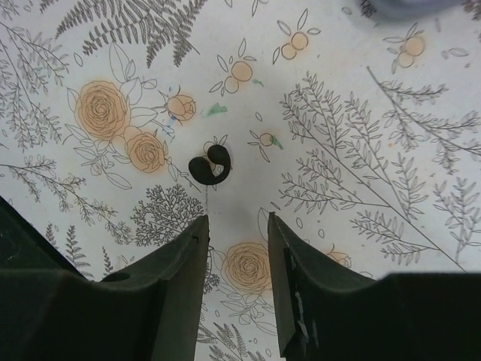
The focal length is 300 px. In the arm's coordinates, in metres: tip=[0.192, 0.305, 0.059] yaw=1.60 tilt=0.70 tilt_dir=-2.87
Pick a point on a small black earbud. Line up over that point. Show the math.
Small black earbud: pixel (218, 154)
Going straight down, the gripper lands at: (252, 199)
Error right in the image: about -0.022 m
Error up in the image: about 0.030 m
Image right, in the arm's axes = (cos(yaw), sin(yaw)) = (cos(1.60), sin(1.60)) = (-0.029, 1.000)
Image up, in the arm's axes = (-sin(yaw), cos(yaw)) = (-1.000, -0.029)
Move = error right * image right + error up * image up = -0.022 * (-0.029, 1.000) + 0.030 * (-1.000, -0.029) = (-0.029, -0.023) m
Target = tip + move = (0.192, 0.305) + (-0.029, -0.023) = (0.163, 0.282) m
Distance to move = sqrt((-0.029)^2 + (-0.023)^2) = 0.037 m
Lined up to begin with (within 0.02 m)? 0.037 >= 0.02, so no
